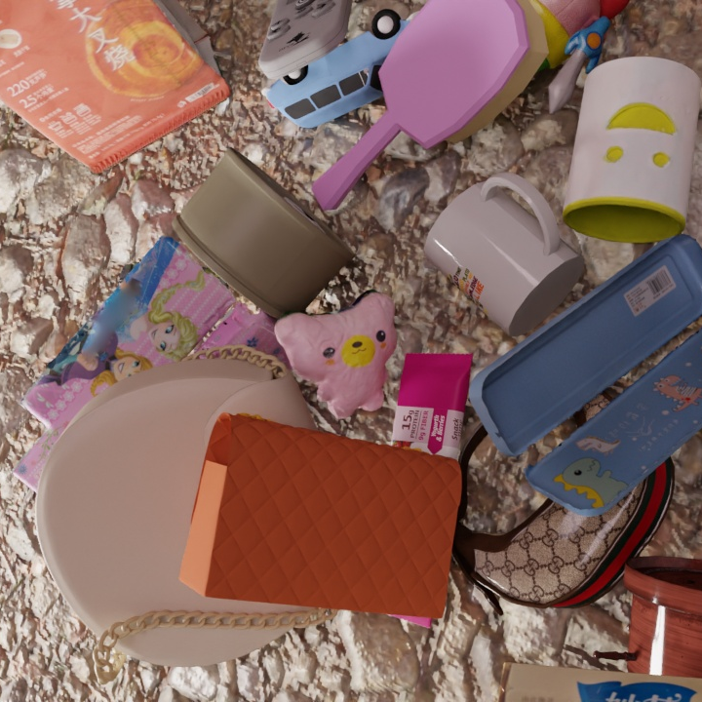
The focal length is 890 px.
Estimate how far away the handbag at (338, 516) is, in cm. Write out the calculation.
Edges: (194, 502), (453, 539)
True size: about 17.1 cm
Size in pixels = sqrt((453 - 194)^2 + (539 - 502)^2) = 262 px
Depth = focal length * true size / size in pixels = 890 * 17.1 / 262 = 58.1 cm
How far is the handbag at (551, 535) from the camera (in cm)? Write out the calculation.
Edges: (458, 517), (665, 517)
True size: about 14.4 cm
Size in pixels = 665 - 458 = 207 px
Depth = focal length * true size / size in pixels = 890 * 14.4 / 207 = 61.9 cm
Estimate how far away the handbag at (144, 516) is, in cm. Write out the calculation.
Edges: (185, 359), (185, 666)
True size: about 21.9 cm
Size in pixels = 666 - 359 = 307 px
Depth = focal length * true size / size in pixels = 890 * 21.9 / 307 = 63.5 cm
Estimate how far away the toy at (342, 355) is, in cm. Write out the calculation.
Edges: (365, 292), (365, 410)
True size: about 9.1 cm
Size in pixels = 410 - 292 = 118 px
Depth = focal length * true size / size in pixels = 890 * 9.1 / 118 = 68.6 cm
